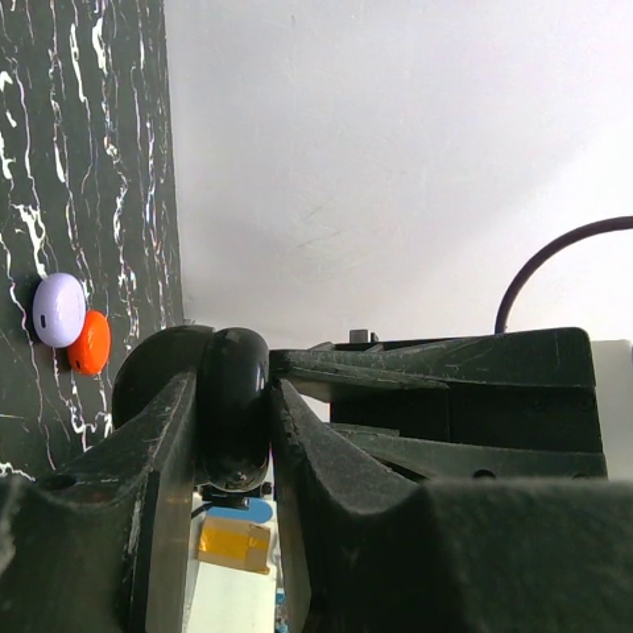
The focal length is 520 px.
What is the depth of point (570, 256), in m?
0.73
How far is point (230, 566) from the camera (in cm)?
104.9
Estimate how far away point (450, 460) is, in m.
0.17
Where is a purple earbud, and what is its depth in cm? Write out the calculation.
Pixel: (60, 296)
Endpoints: (59, 273), (59, 347)
Size in pixels = 347 - 273 = 74 px
Actual size ≈ 4.9 cm
Depth = focal length * actual size / size in pixels = 520 * 4.9 / 74 = 34.4 cm
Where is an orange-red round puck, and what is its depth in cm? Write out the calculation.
Pixel: (89, 350)
Endpoints: (78, 371), (106, 320)
Size in pixels = sqrt((106 - 78)^2 + (371 - 320)^2) = 58 px
Actual size ≈ 4.5 cm
Depth = focal length * actual size / size in pixels = 520 * 4.5 / 58 = 40.3 cm
